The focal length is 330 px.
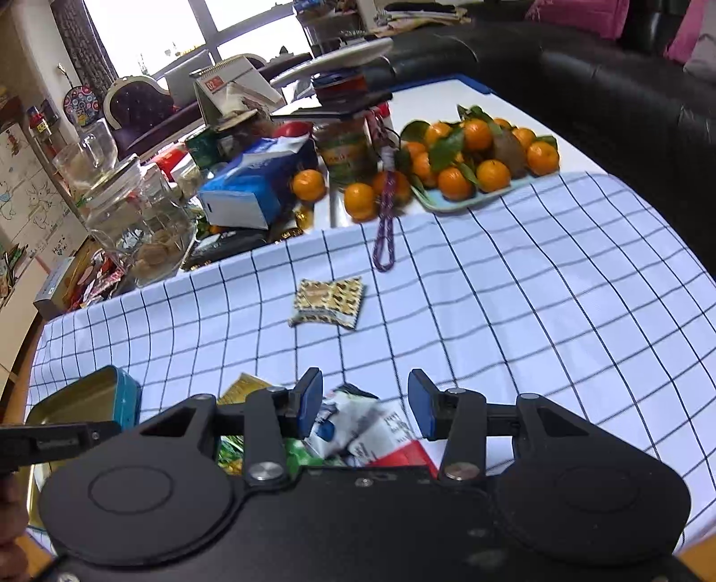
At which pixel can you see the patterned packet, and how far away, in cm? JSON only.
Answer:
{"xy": [329, 302], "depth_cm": 29.5}

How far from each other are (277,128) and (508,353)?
52.9 centimetres

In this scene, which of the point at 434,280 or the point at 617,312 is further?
the point at 434,280

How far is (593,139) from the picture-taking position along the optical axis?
62.8 cm

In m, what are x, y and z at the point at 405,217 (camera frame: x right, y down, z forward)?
(0.043, -0.085, 0.361)

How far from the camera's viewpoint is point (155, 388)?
0.31 m

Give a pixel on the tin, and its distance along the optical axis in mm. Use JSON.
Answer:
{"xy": [117, 394], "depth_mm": 268}

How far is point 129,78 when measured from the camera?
1.75 m

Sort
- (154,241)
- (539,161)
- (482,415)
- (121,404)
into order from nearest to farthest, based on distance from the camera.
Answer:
(482,415) → (121,404) → (539,161) → (154,241)

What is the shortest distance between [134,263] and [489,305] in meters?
0.49

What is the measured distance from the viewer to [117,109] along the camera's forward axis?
1.76 meters

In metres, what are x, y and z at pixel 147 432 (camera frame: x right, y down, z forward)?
(-0.053, 0.033, 0.063)

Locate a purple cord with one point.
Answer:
(384, 223)

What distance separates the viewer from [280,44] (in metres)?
1.95

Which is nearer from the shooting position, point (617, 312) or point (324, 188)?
point (617, 312)

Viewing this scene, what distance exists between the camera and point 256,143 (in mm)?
470

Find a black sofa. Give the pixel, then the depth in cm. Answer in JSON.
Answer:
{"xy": [603, 80], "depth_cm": 51.2}

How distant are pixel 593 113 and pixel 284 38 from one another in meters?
2.32

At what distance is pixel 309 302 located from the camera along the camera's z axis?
0.30 meters

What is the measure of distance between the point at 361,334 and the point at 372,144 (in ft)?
0.88

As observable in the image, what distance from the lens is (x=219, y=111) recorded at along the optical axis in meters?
0.52
